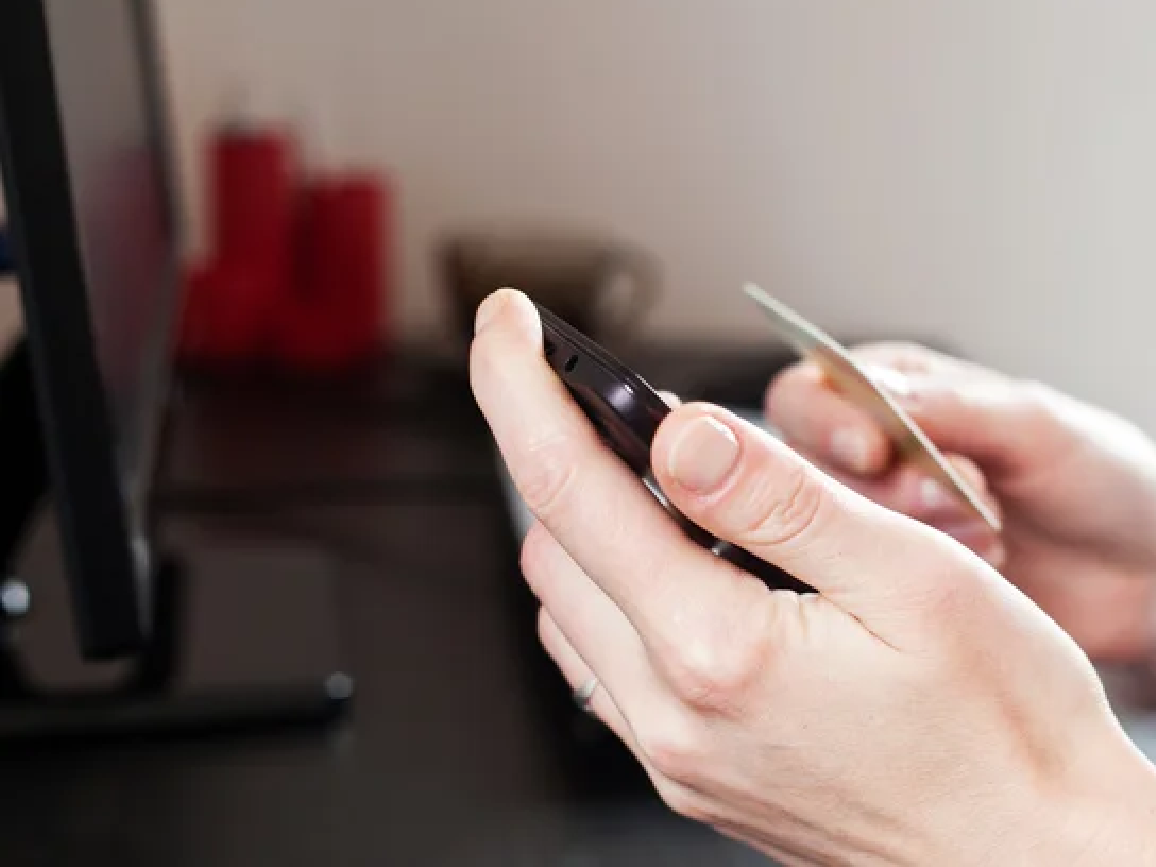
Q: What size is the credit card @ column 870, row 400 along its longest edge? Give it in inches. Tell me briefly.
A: I'd guess 3.3 inches.
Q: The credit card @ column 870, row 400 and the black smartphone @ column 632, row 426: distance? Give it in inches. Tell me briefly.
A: Around 5.4 inches.
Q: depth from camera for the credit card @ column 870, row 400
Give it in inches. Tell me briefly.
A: It's roughly 22.3 inches from the lens.
